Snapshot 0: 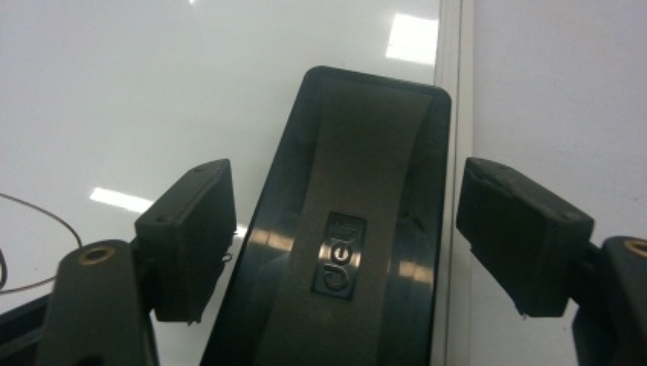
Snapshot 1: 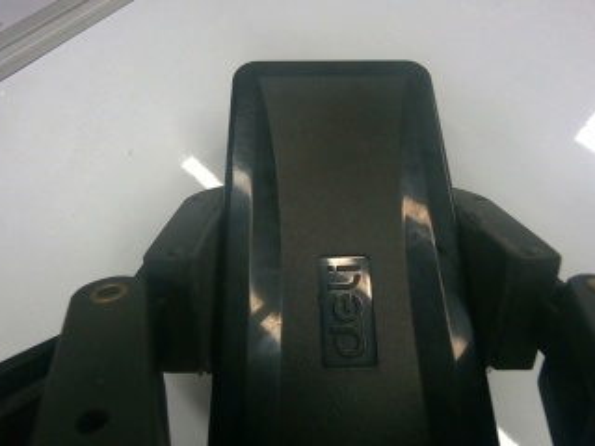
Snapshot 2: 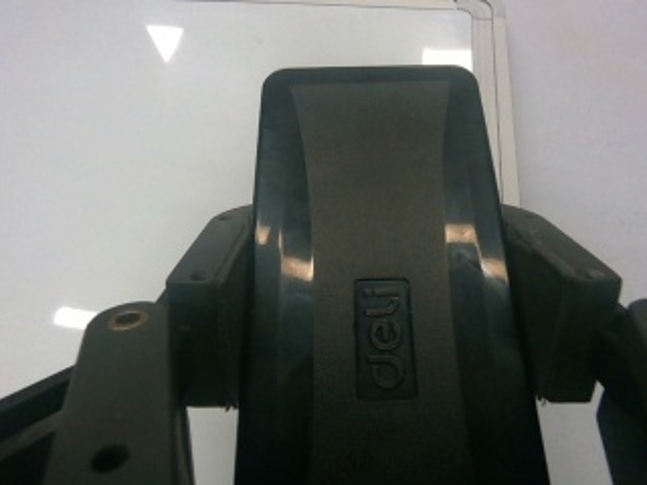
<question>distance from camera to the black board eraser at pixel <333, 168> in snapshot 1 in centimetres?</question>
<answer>8.9</answer>
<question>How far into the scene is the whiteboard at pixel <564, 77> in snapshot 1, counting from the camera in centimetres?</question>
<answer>15.2</answer>
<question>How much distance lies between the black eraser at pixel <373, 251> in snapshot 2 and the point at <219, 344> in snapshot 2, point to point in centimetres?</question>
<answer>3.2</answer>
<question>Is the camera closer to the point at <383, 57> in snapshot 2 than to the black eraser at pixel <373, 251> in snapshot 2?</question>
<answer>no</answer>
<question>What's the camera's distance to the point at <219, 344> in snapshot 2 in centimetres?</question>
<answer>7.3</answer>
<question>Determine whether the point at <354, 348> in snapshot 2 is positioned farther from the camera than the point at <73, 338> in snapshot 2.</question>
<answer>no</answer>
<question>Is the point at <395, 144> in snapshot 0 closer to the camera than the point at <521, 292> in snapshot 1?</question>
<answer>no</answer>
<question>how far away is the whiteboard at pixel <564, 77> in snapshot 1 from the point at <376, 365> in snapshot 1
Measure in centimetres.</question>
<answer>14.3</answer>
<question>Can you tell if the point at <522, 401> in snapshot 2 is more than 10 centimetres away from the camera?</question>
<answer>no</answer>
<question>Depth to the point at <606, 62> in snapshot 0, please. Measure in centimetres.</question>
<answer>17.6</answer>
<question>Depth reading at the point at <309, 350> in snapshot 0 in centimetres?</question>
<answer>8.1</answer>
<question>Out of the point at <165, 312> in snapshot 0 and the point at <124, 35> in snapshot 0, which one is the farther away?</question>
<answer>point at <124, 35> in snapshot 0</answer>
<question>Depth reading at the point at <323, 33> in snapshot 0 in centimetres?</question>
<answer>17.2</answer>
